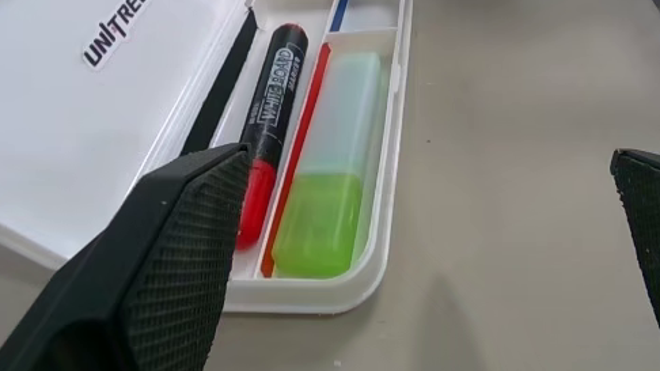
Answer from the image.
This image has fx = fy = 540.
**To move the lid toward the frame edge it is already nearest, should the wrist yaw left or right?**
right

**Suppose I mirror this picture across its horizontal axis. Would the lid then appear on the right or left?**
left

